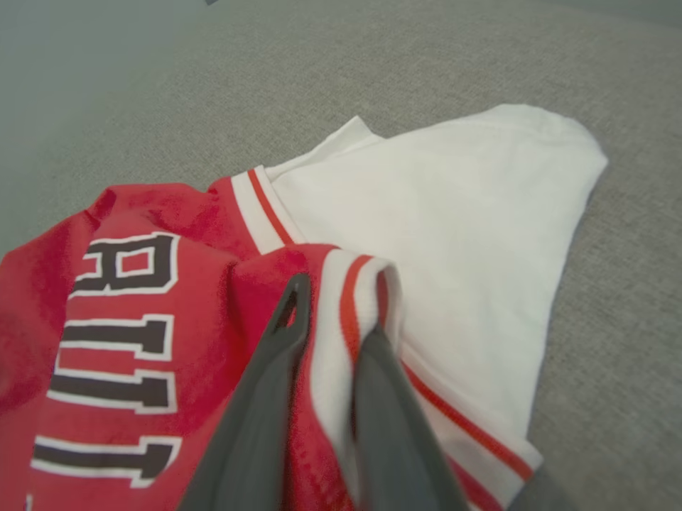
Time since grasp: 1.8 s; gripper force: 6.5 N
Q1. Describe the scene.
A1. A gripper is at a piece of red and white clothing with striped trim and dark, white-outlined lettering. The clothing lies bunched on a plain grey surface.

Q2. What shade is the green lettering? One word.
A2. Black

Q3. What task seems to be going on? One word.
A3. Folding

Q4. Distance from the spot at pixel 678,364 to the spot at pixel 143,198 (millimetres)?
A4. 226 mm

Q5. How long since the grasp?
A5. 1.8 s

